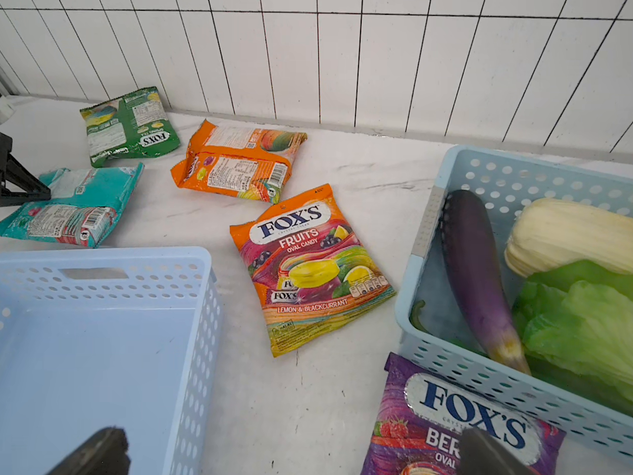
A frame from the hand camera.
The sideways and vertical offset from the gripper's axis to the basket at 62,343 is 24.3 centimeters to the left and 15.4 centimeters down.
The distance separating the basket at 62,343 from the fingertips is 36.0 centimeters.
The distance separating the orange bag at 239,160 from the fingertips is 41.2 centimeters.
